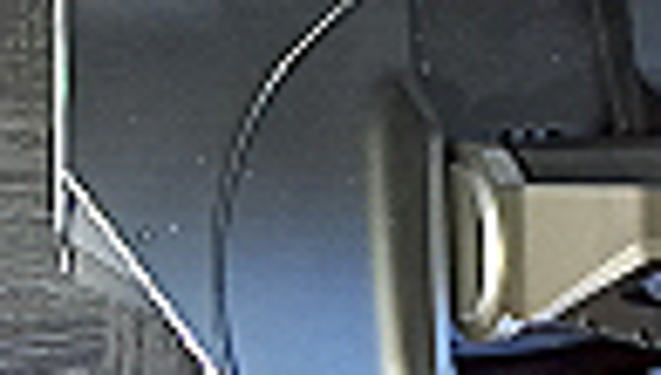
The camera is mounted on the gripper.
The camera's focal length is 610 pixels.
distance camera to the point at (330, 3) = 16.7 inches
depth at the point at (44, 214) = 25.8 inches
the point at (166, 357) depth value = 27.4 inches
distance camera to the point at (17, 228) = 25.6 inches
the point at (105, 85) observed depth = 15.3 inches
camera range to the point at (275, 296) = 15.5 inches
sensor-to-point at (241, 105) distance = 15.9 inches
